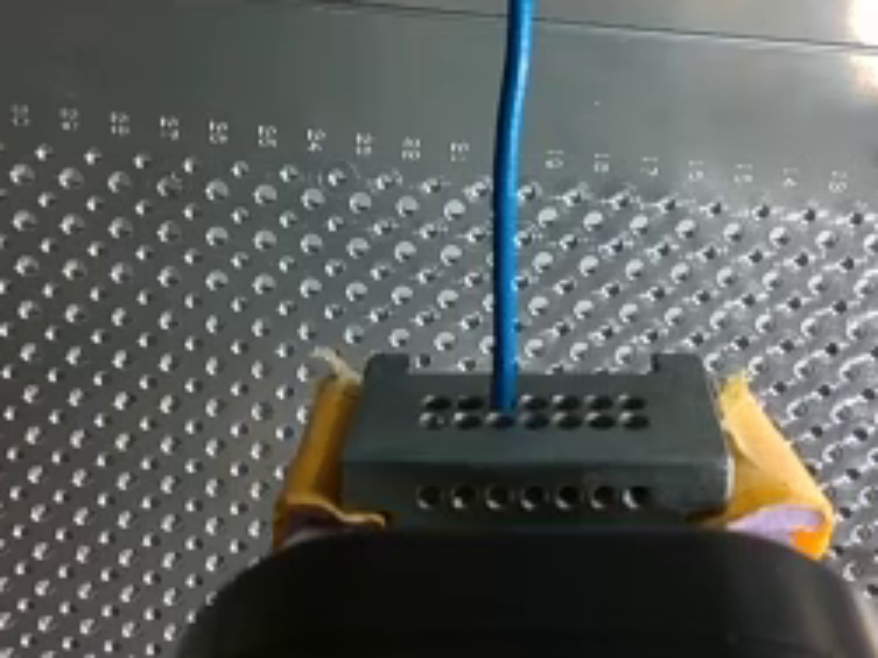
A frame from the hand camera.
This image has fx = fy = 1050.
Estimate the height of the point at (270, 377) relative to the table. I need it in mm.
0mm
